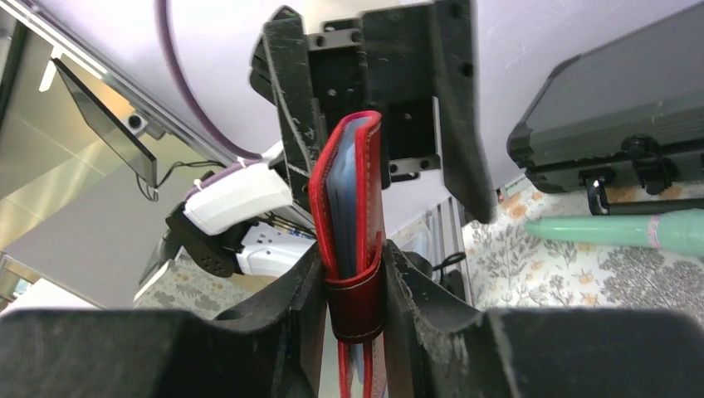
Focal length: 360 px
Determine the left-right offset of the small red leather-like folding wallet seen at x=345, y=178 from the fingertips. 0.1 inches to the left
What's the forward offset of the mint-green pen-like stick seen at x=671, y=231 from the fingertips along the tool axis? about 4.5 inches
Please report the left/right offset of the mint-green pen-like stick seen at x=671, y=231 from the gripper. 11.9 inches to the right
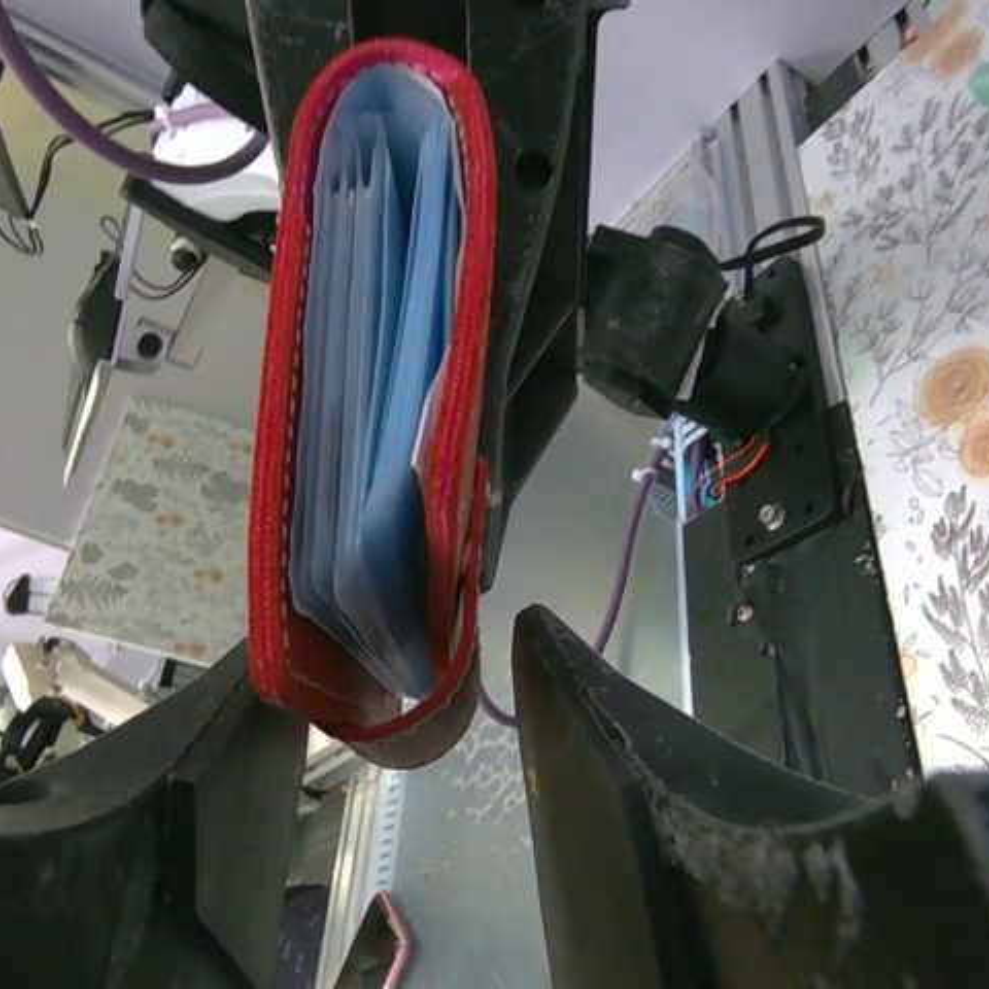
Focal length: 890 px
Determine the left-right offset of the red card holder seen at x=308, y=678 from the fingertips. 0.5 inches to the left
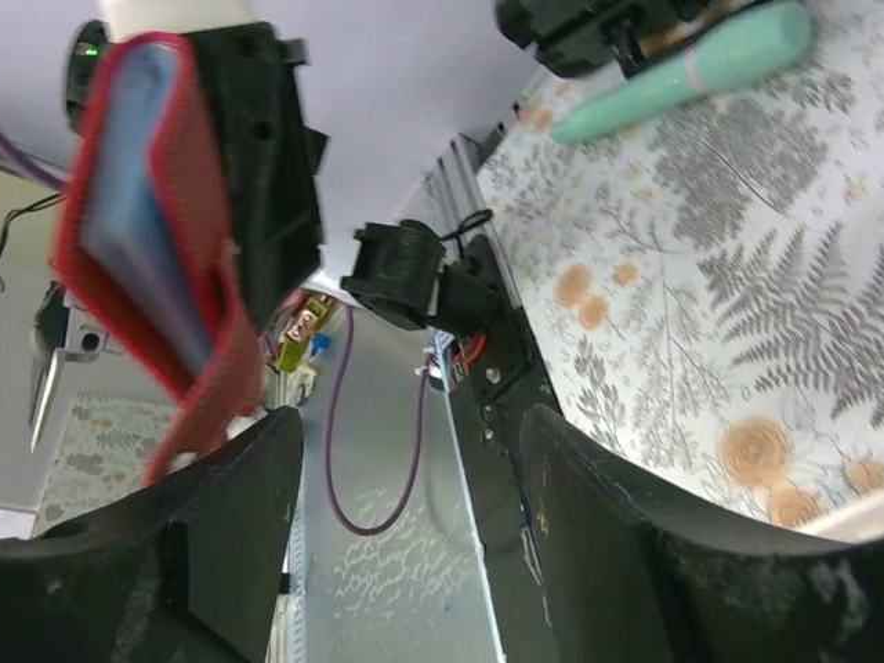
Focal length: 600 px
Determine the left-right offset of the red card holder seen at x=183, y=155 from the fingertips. 2.1 inches to the left
